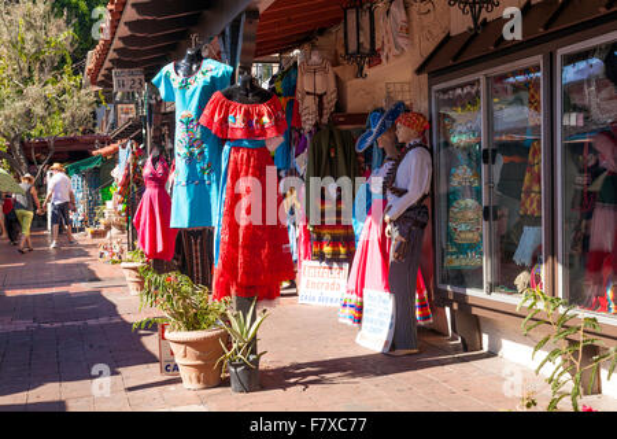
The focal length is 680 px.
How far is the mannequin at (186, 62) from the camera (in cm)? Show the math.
Edge pixels: (201, 49), (177, 74)
True span ≈ 27.8 cm
Span in the image = √((201 - 177)² + (74 - 49)²) = 35 px
Depth = focal length · true span / span in the image = 680 · 27.8 / 35 = 540.1 cm
